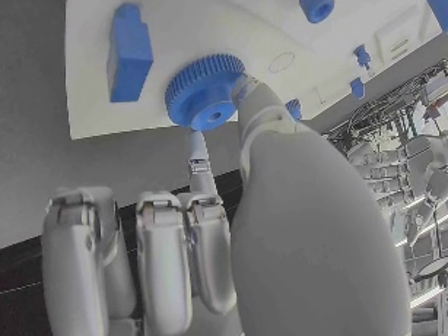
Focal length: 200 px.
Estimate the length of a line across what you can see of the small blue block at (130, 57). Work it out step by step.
Physical size ~ 3.2 cm
Endpoints: (130, 3), (130, 101)
Size in the image = 101 - 3 = 98 px
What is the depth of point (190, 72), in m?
0.10
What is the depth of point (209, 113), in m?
0.13
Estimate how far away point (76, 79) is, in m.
0.07
